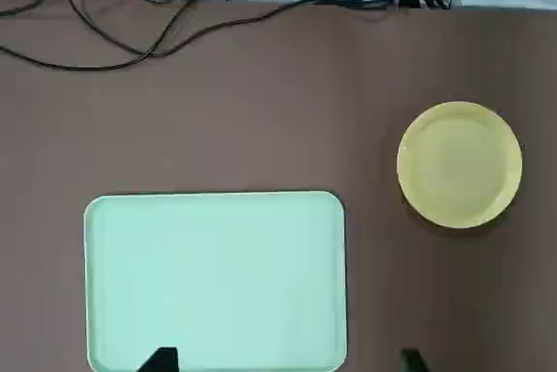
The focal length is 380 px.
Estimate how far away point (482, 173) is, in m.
0.562
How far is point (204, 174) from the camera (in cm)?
55.8
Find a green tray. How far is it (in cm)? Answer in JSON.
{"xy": [230, 279], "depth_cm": 55.5}
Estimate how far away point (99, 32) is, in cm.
55.8
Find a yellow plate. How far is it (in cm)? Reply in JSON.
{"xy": [458, 153], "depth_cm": 56.2}
